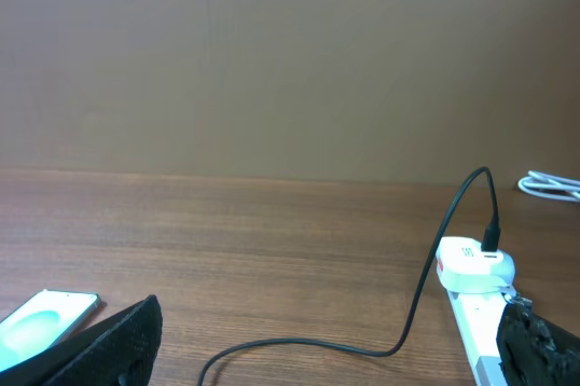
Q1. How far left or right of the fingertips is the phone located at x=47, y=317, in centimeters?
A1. That's 26.5 cm left.

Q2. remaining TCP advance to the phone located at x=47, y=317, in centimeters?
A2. About 17.1 cm along the axis.

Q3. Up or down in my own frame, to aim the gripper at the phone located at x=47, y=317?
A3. It's down.

